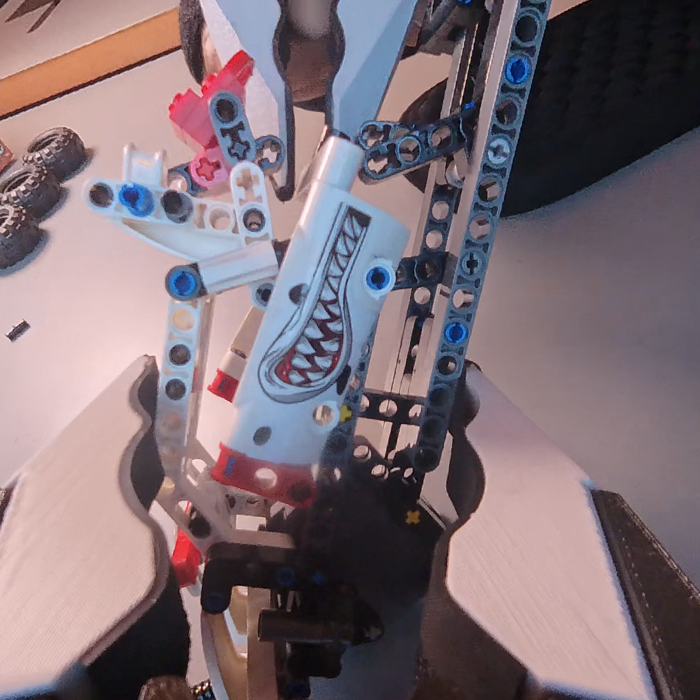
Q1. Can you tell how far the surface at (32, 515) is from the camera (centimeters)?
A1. I'd say 7.7 centimeters.

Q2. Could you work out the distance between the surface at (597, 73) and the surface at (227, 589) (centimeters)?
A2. It's about 30.8 centimeters.

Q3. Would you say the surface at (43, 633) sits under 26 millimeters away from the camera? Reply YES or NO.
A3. NO

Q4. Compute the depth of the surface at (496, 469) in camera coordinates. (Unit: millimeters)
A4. Close to 96 millimeters.

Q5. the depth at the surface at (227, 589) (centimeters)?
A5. The depth is 11.3 centimeters.

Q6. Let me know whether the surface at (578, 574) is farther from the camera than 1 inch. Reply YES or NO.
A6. YES

